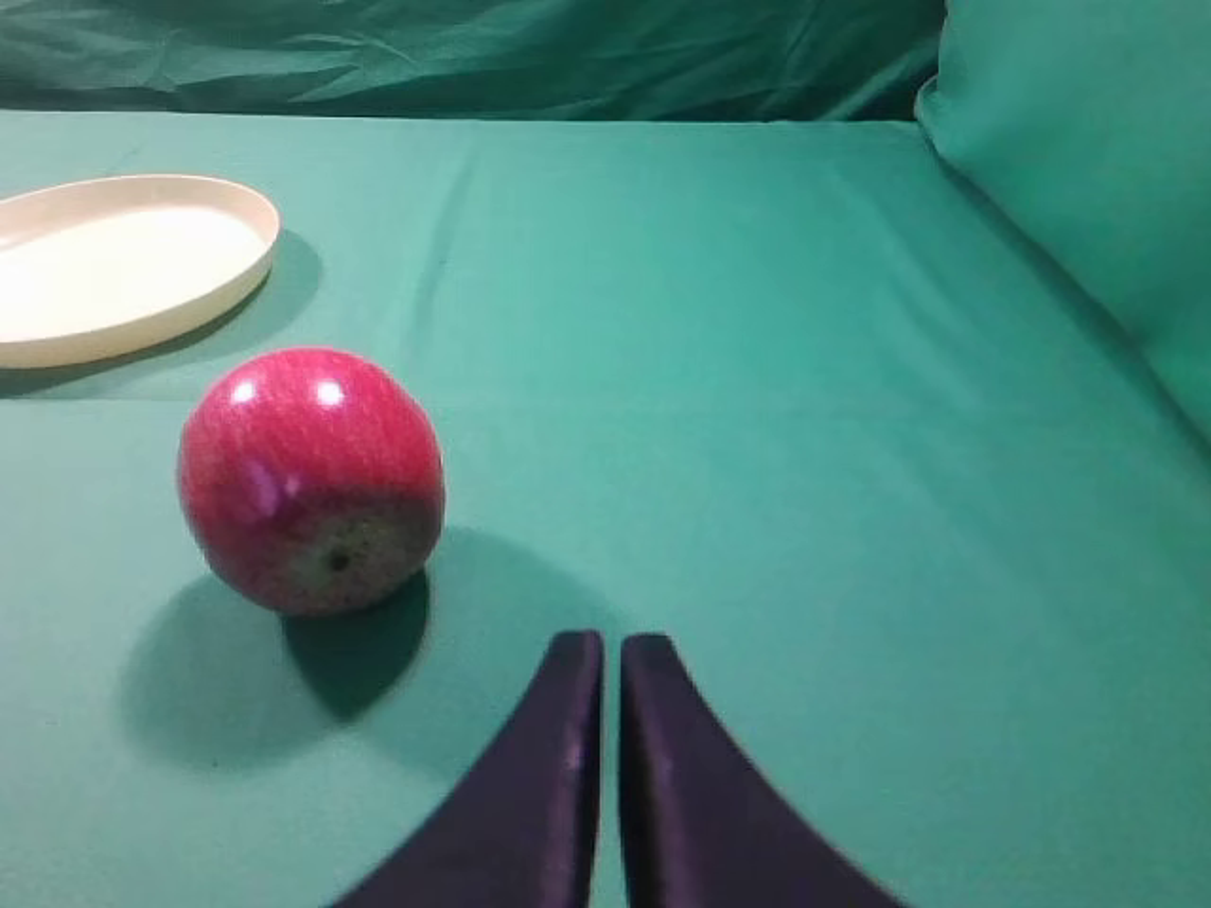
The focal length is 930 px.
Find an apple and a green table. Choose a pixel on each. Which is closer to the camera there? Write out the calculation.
Apple: at (309, 481), depth ≈ 26.0 cm
Green table: at (757, 419), depth ≈ 39.1 cm
Depths: 26.0 < 39.1
Closer to the camera: apple
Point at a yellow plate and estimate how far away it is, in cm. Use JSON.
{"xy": [114, 267], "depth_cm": 49.9}
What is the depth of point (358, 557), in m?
0.28
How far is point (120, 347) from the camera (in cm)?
42.6
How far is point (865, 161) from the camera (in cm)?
60.6
